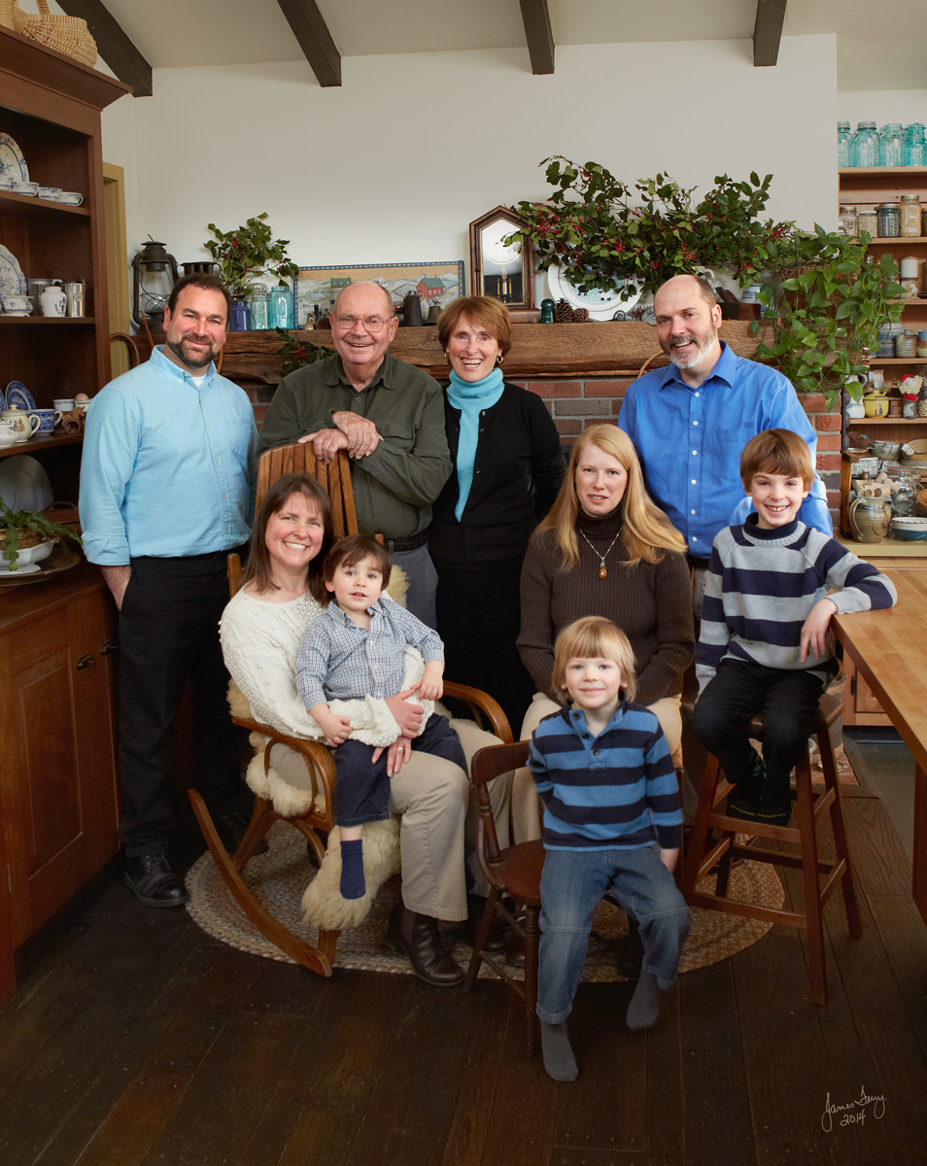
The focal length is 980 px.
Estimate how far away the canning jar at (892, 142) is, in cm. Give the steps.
Edges: (891, 123), (890, 167)
Actual span ≈ 20.1 cm
Apparent span = √((891 - 890)² + (167 - 123)²) = 44 px
Depth = focal length × actual span / apparent span = 980 × 20.1 / 44 = 447.7 cm
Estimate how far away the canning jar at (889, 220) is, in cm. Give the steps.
Edges: (888, 202), (888, 238)
Actual span ≈ 16.8 cm
Apparent span = 238 - 202 = 36 px
Depth = focal length × actual span / apparent span = 980 × 16.8 / 36 = 457.3 cm
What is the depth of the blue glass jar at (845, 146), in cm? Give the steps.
Edges: (844, 120), (844, 167)
Actual span ≈ 21.5 cm
Apparent span = 167 - 120 = 47 px
Depth = focal length × actual span / apparent span = 980 × 21.5 / 47 = 448.3 cm
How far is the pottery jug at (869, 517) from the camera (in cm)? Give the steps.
Edges: (870, 496), (870, 543)
Actual span ≈ 19.5 cm
Apparent span = 543 - 496 = 47 px
Depth = focal length × actual span / apparent span = 980 × 19.5 / 47 = 406.6 cm
